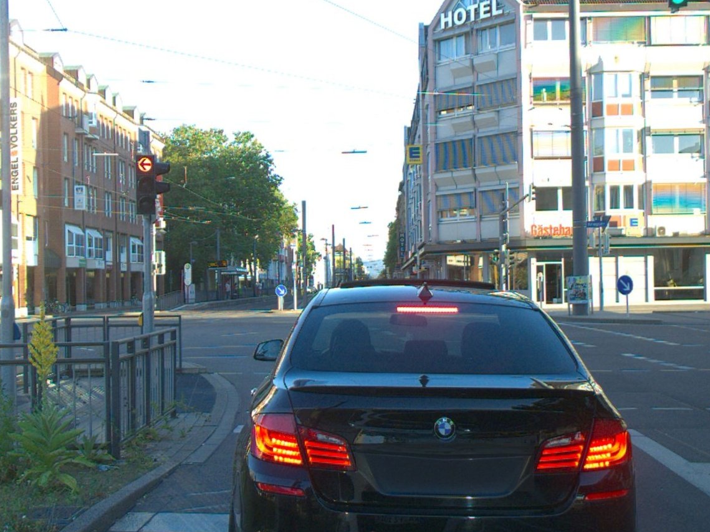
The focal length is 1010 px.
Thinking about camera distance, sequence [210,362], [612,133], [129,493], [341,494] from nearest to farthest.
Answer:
[341,494] < [129,493] < [210,362] < [612,133]

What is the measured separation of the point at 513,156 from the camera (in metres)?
57.7

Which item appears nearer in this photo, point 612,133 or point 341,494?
point 341,494

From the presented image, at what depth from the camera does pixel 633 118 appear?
57.5 metres

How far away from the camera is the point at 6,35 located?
11.3 metres

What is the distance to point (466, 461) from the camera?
3.91 metres

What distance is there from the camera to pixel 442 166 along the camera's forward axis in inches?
2431

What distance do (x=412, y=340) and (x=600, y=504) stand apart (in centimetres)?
94

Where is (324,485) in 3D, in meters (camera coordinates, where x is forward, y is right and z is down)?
(3.92, -0.12, 0.82)

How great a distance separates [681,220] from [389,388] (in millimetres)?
57237

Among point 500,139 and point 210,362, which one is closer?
point 210,362

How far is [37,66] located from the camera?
69774mm

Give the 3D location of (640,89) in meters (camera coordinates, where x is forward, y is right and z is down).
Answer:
(58.20, 16.35, -9.67)

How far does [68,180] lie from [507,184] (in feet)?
124

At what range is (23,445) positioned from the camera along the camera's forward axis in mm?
8067

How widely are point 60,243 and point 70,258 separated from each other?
1.53 m

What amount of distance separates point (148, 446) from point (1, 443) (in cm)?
136

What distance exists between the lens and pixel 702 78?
5817 cm

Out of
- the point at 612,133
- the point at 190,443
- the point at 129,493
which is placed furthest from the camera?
the point at 612,133

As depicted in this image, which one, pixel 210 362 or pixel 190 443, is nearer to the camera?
pixel 190 443

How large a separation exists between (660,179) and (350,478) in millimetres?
56884

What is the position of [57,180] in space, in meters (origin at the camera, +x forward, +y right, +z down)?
(75.24, -22.38, -6.12)

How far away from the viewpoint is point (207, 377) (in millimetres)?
15533
